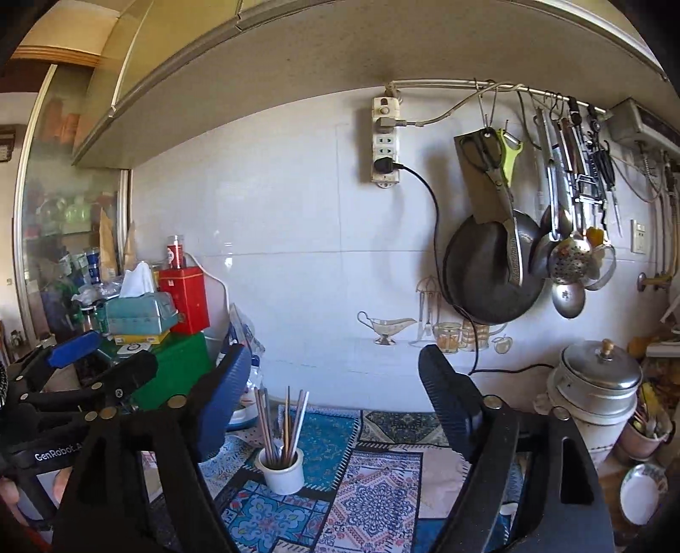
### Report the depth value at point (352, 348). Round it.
61 cm

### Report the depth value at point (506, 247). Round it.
39 cm

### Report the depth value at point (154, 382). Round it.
50 cm

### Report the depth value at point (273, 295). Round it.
65 cm

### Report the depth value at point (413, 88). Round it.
44 cm

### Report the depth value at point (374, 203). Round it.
53 cm

